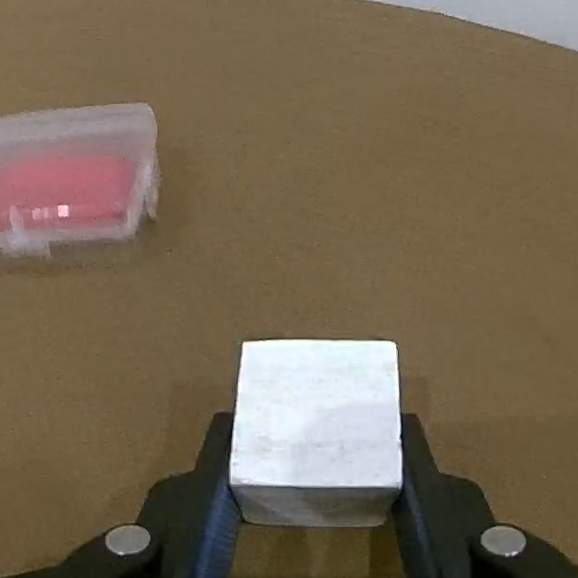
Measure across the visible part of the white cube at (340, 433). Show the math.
Actual size ~ 2.9 cm
Edges: (232, 433), (401, 433)
Size in the image = 401 - 232 = 169 px
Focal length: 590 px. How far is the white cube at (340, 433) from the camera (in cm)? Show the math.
Distance = focal length * actual size / size in the image = 590 * 2.9 / 169 = 10.1 cm
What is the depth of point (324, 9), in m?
0.281
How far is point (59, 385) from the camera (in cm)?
13.8
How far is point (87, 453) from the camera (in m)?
0.127
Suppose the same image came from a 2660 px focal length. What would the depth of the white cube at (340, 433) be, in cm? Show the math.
Distance = focal length * actual size / size in the image = 2660 * 2.9 / 169 = 45.6 cm
